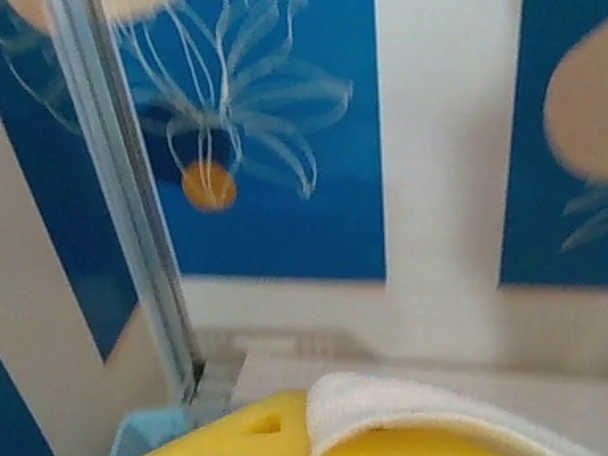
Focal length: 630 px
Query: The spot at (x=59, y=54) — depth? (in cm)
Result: about 55.9 centimeters
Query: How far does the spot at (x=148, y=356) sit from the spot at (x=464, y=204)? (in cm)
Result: about 41.6 centimeters
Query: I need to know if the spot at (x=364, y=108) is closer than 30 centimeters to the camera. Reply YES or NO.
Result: NO
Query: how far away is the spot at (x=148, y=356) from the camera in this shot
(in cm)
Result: about 76.6 centimeters
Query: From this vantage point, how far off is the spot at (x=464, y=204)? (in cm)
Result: about 63.6 centimeters
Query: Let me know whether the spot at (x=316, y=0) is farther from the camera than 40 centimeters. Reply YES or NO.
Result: YES
